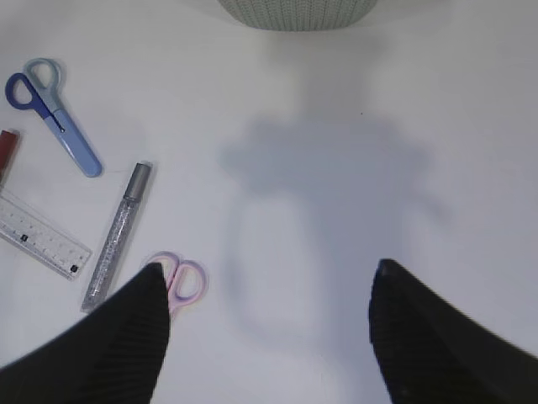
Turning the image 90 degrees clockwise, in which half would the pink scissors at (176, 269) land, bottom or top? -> top
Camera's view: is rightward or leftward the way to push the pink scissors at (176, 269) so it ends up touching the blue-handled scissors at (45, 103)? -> leftward
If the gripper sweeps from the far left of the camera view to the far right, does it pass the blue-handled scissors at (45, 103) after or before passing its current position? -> before
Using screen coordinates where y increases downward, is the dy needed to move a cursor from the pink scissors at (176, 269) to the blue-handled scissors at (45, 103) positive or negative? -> negative
